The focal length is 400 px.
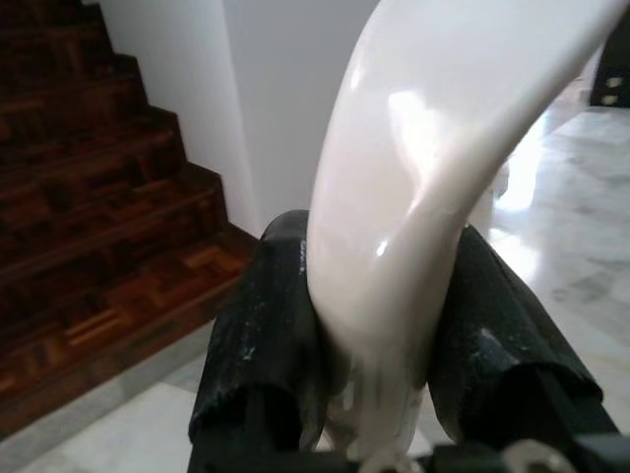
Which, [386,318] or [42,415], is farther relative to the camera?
[42,415]

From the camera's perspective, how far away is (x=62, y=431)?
2.902 feet

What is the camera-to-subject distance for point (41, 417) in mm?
847

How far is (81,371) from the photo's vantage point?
866mm

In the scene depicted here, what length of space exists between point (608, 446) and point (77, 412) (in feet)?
3.52

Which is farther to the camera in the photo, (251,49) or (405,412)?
(251,49)

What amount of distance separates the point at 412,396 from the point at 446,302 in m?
0.02

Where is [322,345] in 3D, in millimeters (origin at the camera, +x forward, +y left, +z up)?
(64, -1, -18)

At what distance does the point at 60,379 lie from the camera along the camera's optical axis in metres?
0.85

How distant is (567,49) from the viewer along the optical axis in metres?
0.07

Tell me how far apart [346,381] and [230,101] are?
0.95 meters

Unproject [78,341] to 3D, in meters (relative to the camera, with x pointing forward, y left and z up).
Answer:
(0.901, 0.541, -0.248)

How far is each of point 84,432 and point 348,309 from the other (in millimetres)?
1092

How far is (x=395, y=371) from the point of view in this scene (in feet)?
0.21

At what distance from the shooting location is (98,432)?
900 millimetres

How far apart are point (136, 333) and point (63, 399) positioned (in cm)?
19.3

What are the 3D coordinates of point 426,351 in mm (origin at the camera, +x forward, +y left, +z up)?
(65, -18, -19)

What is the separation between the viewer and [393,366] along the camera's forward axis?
64 mm

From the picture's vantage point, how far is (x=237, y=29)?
34.70 inches

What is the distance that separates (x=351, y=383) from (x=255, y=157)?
3.203 ft
